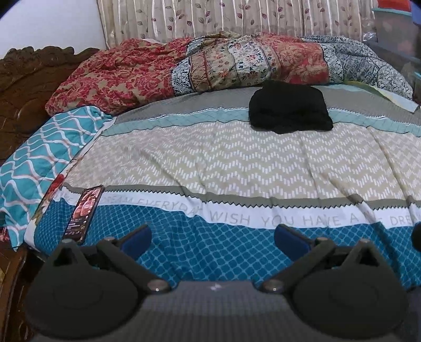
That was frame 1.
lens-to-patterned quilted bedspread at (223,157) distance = 0.419 m
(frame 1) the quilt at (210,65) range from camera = 0.690 m
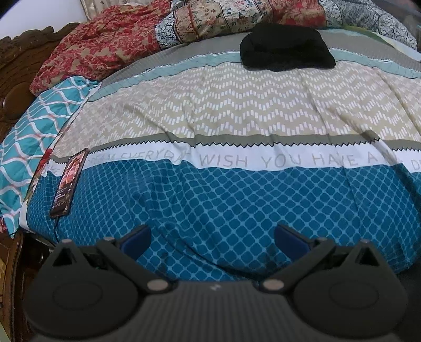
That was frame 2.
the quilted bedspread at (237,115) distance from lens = 0.306 m
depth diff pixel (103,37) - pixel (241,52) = 0.244 m
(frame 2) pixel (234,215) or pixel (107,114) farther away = pixel (107,114)
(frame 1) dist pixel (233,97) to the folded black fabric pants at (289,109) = 0.262 m
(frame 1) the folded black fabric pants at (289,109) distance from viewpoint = 0.457 m
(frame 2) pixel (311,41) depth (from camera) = 0.332 m
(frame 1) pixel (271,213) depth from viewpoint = 0.303 m
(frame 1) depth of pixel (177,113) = 0.644 m
